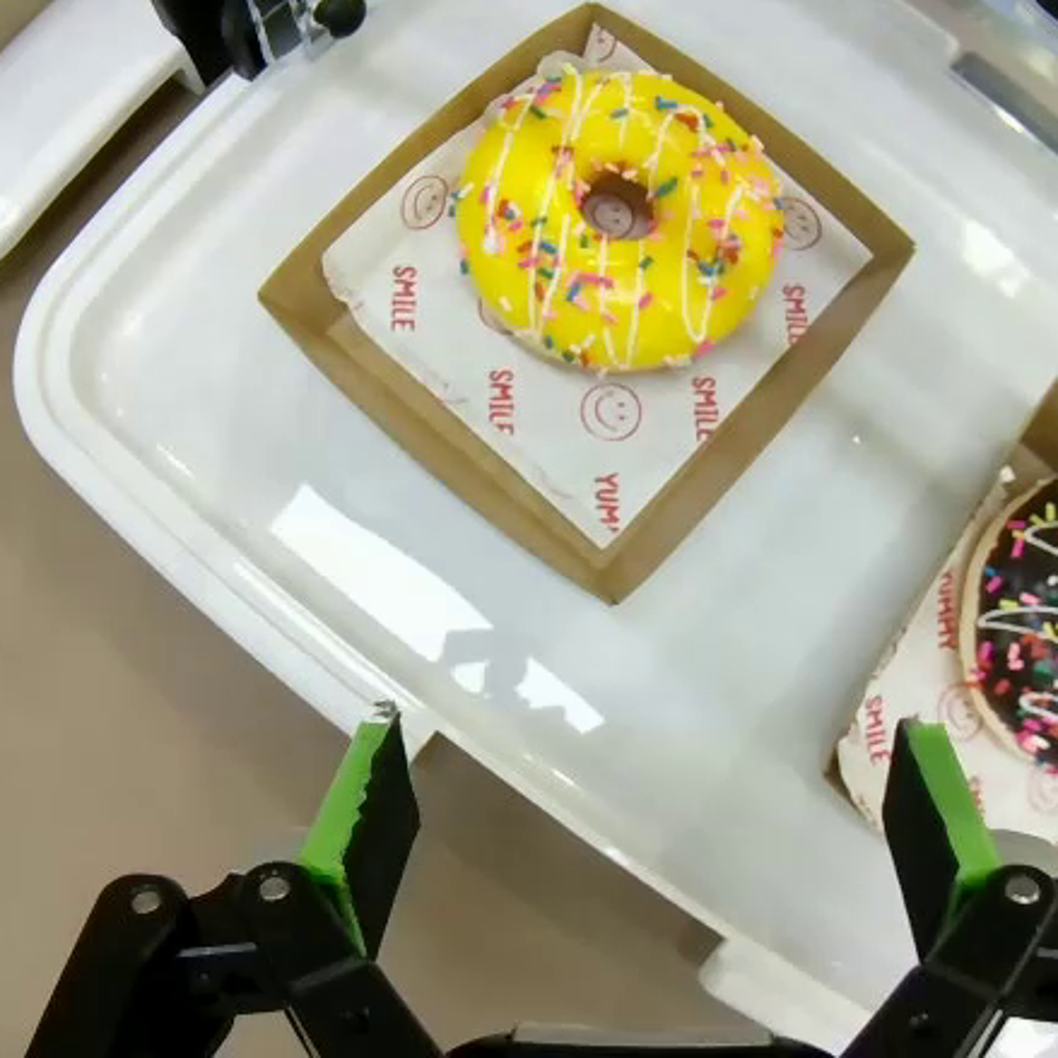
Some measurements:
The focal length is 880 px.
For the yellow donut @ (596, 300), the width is 3.5 in.
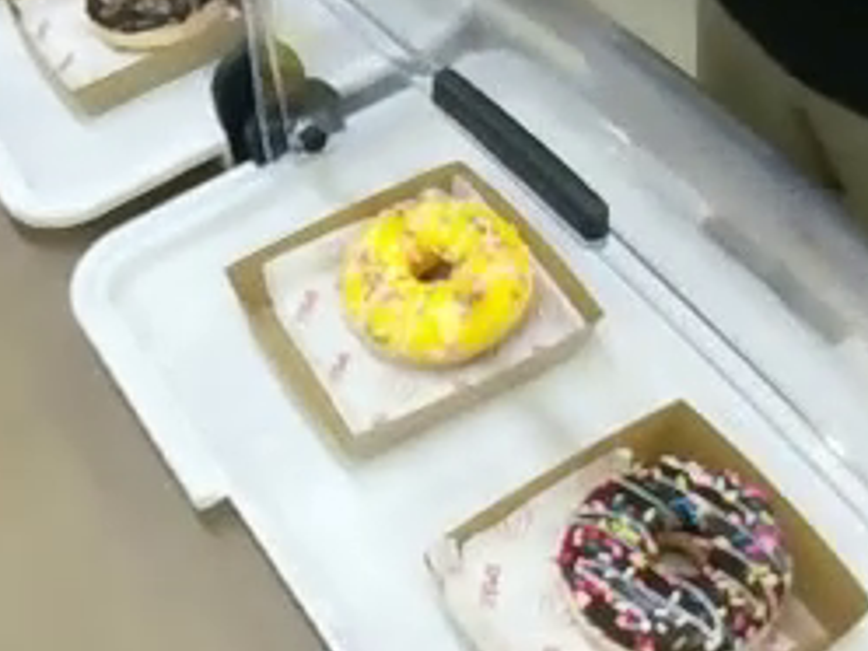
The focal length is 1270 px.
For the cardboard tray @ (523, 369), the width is 5.8 in.
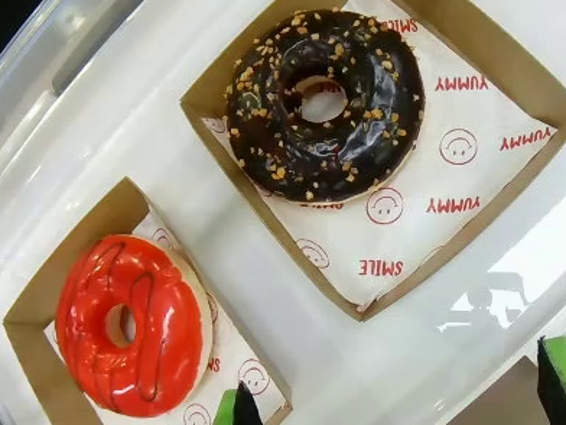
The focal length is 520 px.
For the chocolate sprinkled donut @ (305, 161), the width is 3.6 in.
